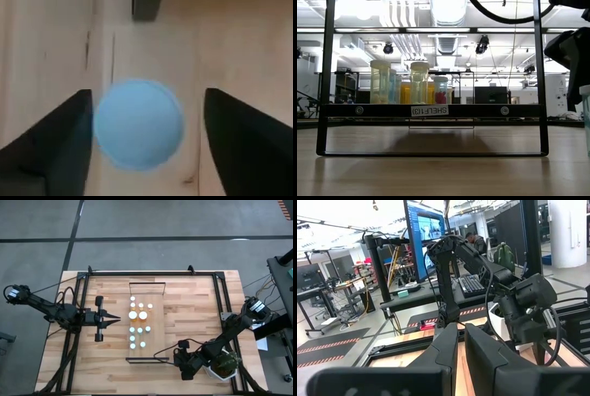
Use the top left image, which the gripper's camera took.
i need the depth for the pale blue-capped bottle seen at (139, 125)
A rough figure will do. 9 centimeters
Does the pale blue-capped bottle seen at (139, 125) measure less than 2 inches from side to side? yes
